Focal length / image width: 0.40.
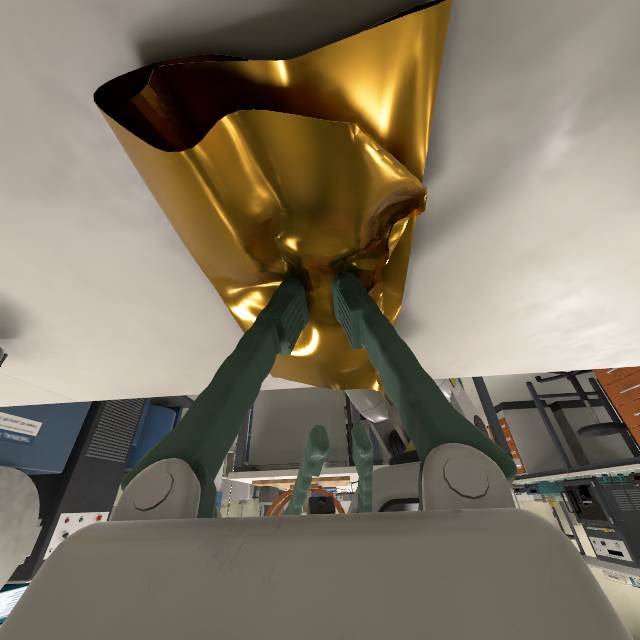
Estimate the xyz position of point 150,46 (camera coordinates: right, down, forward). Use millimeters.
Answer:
(-51, -83, 84)

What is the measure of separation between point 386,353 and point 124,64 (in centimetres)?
13.0

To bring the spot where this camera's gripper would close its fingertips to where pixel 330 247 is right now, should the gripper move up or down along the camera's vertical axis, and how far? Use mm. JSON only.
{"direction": "up", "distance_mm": 22}

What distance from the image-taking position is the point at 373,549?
46mm

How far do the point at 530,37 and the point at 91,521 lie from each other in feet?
8.638

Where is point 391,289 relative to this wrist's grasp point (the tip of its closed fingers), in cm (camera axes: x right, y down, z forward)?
(4.6, -0.6, 0.0)

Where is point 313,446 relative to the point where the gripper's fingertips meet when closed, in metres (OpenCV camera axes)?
(-0.006, 0.134, 0.086)

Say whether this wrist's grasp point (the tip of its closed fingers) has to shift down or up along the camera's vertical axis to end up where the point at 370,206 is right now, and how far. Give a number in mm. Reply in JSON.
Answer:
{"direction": "up", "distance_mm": 30}

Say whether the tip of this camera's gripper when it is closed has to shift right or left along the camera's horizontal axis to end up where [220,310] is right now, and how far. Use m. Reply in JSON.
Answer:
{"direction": "left", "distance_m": 0.071}

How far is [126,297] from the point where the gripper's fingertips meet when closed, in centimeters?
12.7

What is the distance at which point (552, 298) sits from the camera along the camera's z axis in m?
0.199

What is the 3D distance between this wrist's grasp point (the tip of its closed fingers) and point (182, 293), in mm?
90

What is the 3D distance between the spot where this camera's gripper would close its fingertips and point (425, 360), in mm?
158

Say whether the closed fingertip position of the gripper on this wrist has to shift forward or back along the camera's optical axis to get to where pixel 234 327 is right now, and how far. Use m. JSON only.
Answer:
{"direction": "forward", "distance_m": 0.040}

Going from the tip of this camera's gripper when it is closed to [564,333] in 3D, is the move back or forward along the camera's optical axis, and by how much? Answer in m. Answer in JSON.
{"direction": "forward", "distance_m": 0.067}

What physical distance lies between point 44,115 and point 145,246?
60 mm

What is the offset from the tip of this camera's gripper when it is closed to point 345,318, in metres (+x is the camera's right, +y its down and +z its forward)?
(0.014, 0.013, -0.026)

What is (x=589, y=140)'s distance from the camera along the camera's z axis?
0.111 m

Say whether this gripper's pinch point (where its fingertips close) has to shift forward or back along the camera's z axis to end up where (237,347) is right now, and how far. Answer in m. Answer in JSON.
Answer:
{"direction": "back", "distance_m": 0.052}

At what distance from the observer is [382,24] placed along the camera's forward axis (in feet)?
0.235
